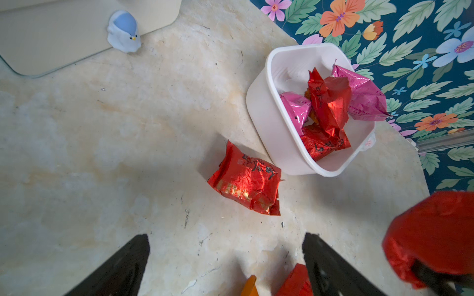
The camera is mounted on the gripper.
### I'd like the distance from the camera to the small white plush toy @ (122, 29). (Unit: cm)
About 15 cm.

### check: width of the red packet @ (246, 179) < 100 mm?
Yep

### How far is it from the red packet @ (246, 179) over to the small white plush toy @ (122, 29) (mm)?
About 175 mm.

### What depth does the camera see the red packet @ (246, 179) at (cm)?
That's 17 cm.

